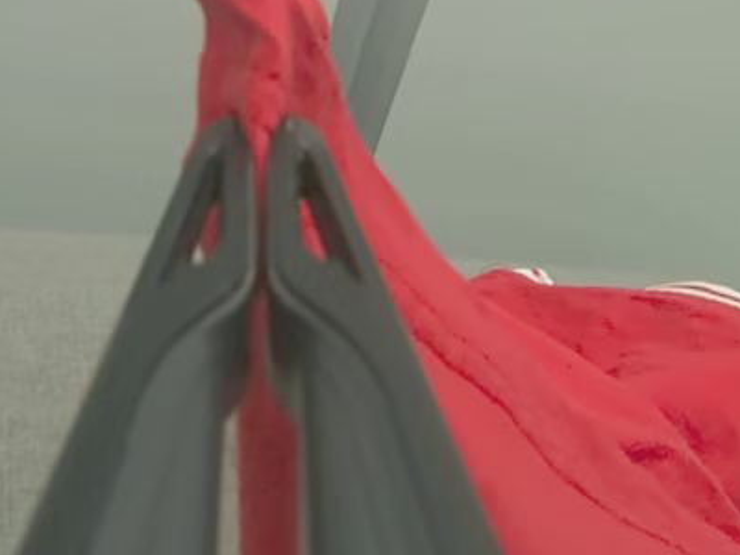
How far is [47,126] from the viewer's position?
61.3cm

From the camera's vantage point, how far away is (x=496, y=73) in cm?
72.9

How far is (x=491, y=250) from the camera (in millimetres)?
845

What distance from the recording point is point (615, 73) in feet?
2.522

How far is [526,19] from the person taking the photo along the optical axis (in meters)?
0.707
